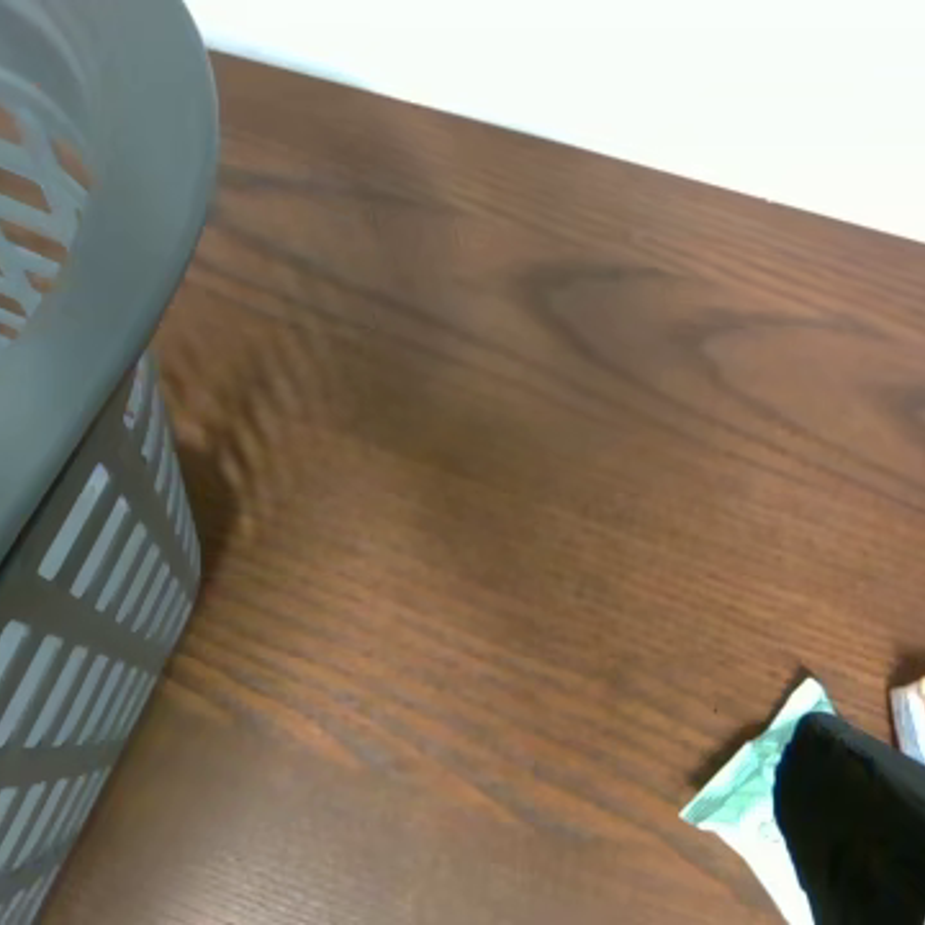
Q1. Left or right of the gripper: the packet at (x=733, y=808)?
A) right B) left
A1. A

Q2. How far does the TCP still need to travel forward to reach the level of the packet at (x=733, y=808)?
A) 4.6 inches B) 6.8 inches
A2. B

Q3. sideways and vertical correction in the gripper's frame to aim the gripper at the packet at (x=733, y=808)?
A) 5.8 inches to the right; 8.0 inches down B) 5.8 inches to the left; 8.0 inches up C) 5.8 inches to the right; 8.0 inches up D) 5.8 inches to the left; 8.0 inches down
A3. A

